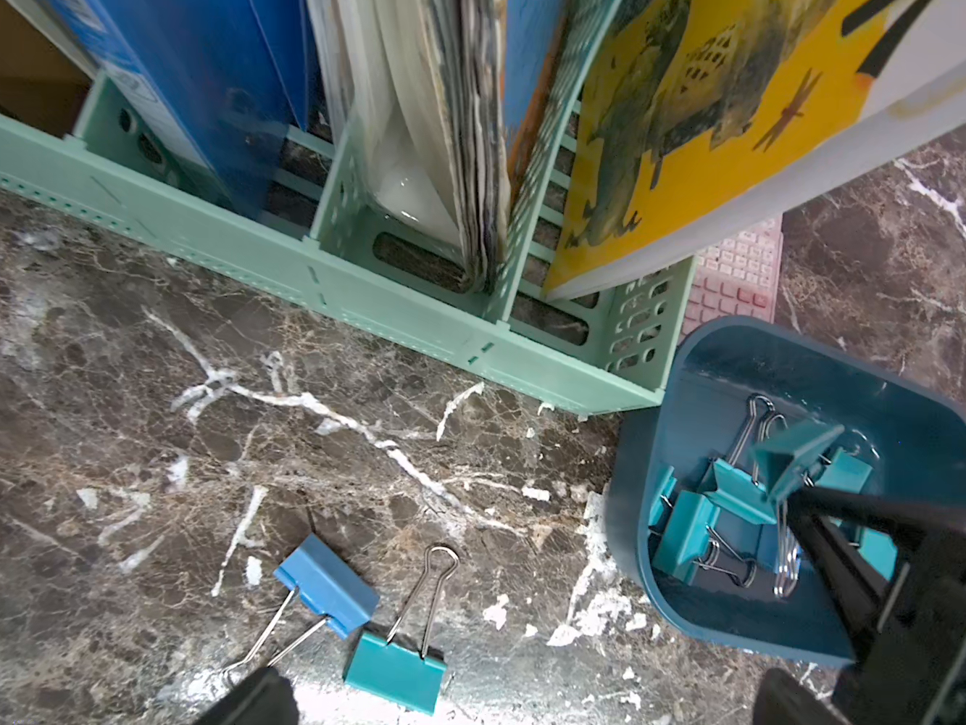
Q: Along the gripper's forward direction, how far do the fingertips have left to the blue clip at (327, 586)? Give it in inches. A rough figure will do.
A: 5 in
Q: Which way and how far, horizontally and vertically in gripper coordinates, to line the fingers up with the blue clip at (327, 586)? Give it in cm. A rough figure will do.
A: 10 cm to the left; 10 cm down
